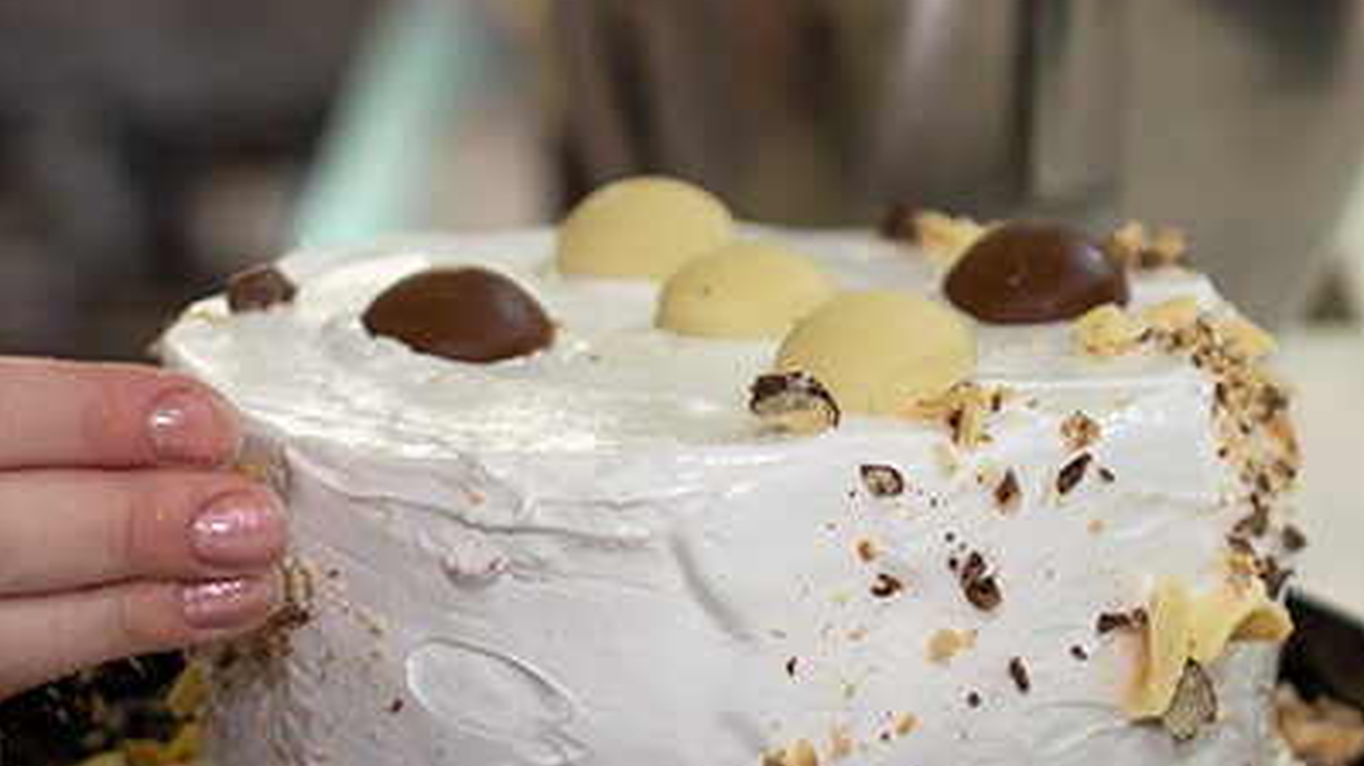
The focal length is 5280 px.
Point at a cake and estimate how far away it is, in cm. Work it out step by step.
Pixel: (750, 579)
Edges: (196, 651), (1283, 569)
Span in pixels = sqrt((1283 - 196)**2 + (651 - 569)**2) = 1090 px
Physical span ~ 22.2 cm
Depth = focal length * physical span / span in pixels = 5280 * 22.2 / 1090 = 107.5 cm
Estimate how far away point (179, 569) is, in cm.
103.3
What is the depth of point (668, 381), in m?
1.106
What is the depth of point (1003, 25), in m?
1.401
